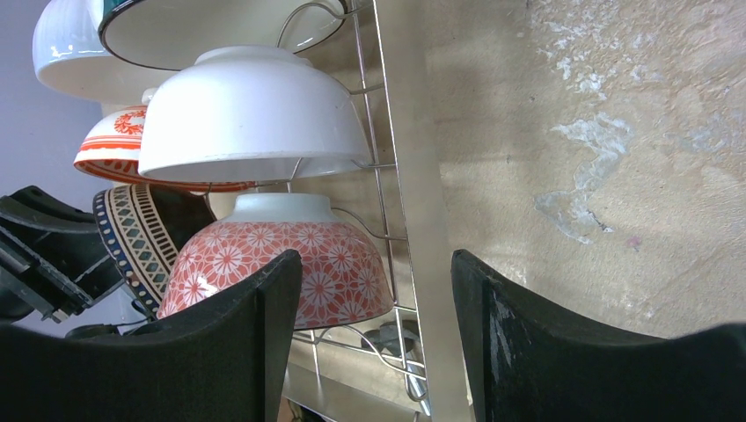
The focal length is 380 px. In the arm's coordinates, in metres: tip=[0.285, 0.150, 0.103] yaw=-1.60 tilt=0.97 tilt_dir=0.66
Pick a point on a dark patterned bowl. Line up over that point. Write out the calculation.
Dark patterned bowl: at (151, 215)
Spot straight below the gripper: (488, 220)
Gap right in the image ≈ -0.158 m
Gap up in the image ≈ -0.001 m
Image right, in the arm's axes = (cos(yaw), sin(yaw)) = (cos(-1.60), sin(-1.60)) = (-0.029, -1.000)
Image up, in the arm's axes = (-sin(yaw), cos(yaw)) = (1.000, -0.029)
Move = gap right * image right + gap up * image up = -0.158 * (-0.029, -1.000) + (-0.001) * (1.000, -0.029) = (0.004, 0.158) m
New position = tip + move = (0.285, 0.150) + (0.004, 0.158) = (0.289, 0.308) m
Distance to move = sqrt(0.004^2 + 0.158^2) = 0.158 m
Lined up already (within 0.02 m)? 0.158 >= 0.02, so no
